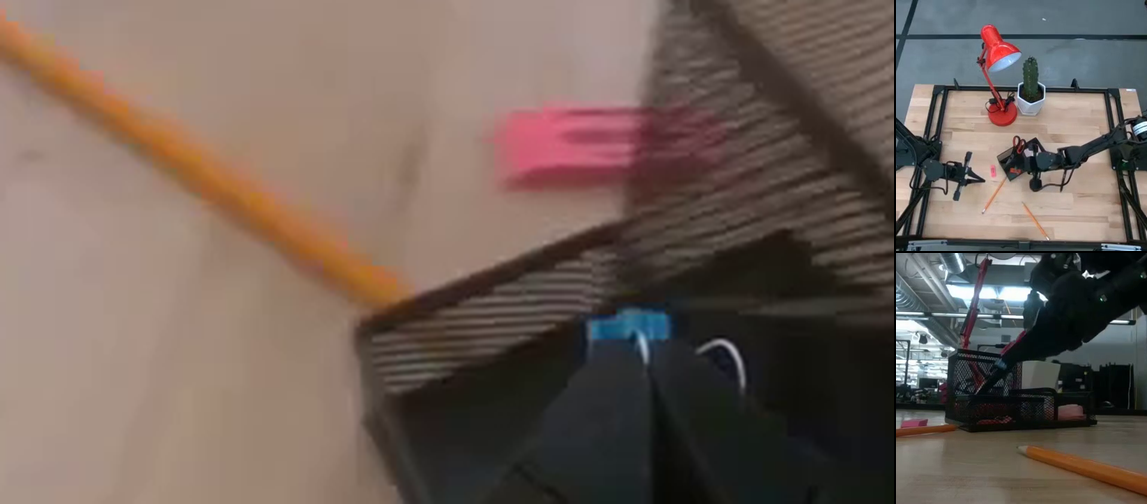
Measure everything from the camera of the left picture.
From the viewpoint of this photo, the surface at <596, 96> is 24.9 cm away.
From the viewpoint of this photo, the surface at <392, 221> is 22.5 cm away.
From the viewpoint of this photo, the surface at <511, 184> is 23.2 cm away.
